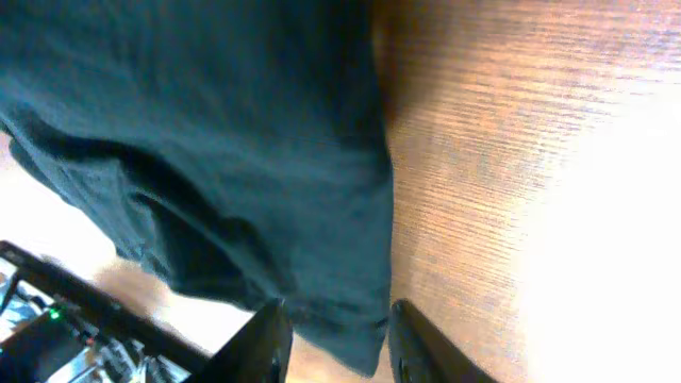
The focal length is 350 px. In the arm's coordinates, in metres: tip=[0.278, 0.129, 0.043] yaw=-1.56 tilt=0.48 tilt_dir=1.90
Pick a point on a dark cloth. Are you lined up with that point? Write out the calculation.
Dark cloth: at (189, 106)
Going straight down, the gripper lands at: (395, 220)
Gap right in the image ≈ -0.076 m
Gap up in the image ≈ 0.039 m
Image right, in the arm's axes = (cos(yaw), sin(yaw)) = (cos(-1.56), sin(-1.56)) = (0.011, -1.000)
Image up, in the arm's axes = (-sin(yaw), cos(yaw)) = (1.000, 0.011)
Move = gap right · image right + gap up · image up = -0.076 · (0.011, -1.000) + 0.039 · (1.000, 0.011) = (0.038, 0.076) m
Goal = tip + move = (0.278, 0.129) + (0.038, 0.076) = (0.316, 0.205) m
Length of the move = √(0.038² + 0.076²) = 0.085 m
Lined up (within 0.02 m)? 0.085 ≥ 0.02, so no
